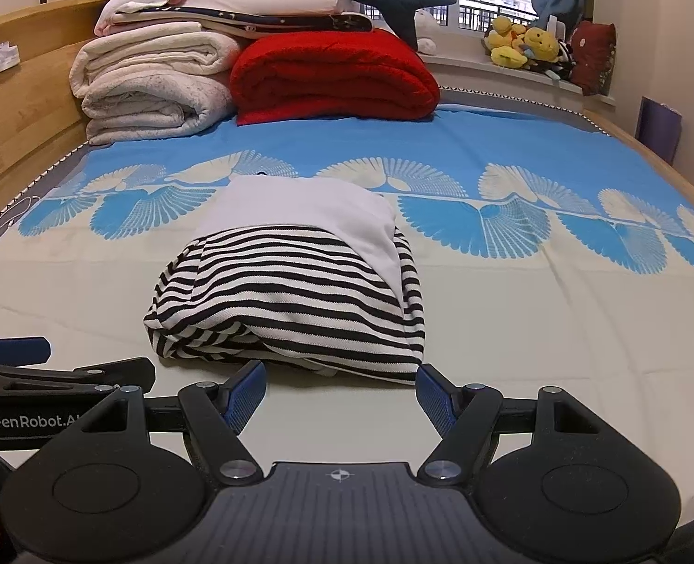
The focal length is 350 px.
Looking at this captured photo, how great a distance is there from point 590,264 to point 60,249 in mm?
899

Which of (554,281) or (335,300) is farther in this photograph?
(554,281)

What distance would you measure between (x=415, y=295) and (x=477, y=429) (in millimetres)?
288

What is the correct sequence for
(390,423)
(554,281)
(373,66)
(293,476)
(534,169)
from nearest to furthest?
(293,476) → (390,423) → (554,281) → (534,169) → (373,66)

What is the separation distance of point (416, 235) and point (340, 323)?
245 millimetres

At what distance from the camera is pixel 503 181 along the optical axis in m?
0.617

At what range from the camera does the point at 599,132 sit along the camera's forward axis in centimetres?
99.4

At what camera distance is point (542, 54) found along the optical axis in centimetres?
110.8

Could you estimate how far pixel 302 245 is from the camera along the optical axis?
331 millimetres

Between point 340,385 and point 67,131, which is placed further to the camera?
point 67,131

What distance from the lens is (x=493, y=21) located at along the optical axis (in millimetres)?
1179

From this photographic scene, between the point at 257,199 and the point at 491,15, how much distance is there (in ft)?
7.185

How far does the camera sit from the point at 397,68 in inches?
30.63

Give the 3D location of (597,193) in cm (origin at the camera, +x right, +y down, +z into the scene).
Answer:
(55.5, -19.8, 60.8)

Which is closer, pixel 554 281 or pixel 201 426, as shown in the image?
pixel 201 426

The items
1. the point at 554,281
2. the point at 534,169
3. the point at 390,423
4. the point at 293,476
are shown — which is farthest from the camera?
the point at 534,169

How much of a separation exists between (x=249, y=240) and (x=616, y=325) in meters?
0.444

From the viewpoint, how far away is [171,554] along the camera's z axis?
0.033m

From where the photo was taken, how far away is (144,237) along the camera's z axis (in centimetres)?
49.1

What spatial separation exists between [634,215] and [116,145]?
141.0 cm

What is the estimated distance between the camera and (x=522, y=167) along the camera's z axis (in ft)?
2.203

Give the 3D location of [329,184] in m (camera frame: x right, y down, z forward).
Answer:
(-0.021, -0.123, 0.427)

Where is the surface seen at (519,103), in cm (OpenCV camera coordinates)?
(69.1, -71.3, 113.6)
